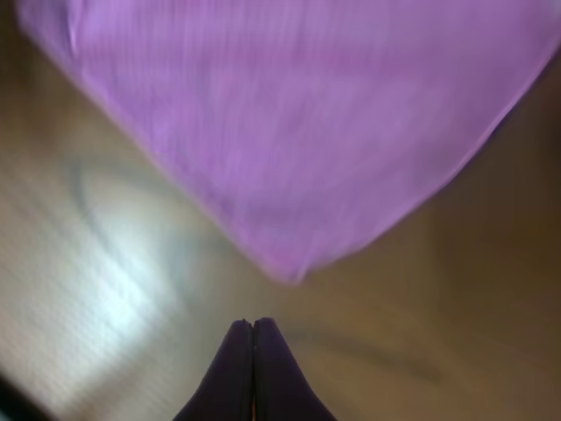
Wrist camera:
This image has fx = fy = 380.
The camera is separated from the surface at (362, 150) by 259 millimeters.
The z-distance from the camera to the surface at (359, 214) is 260 millimeters.
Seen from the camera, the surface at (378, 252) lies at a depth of 260 millimeters.
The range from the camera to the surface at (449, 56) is 256 millimeters.
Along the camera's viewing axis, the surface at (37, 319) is 270 millimeters out.
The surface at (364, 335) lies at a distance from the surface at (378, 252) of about 57 millimeters.
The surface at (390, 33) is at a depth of 257 millimeters.
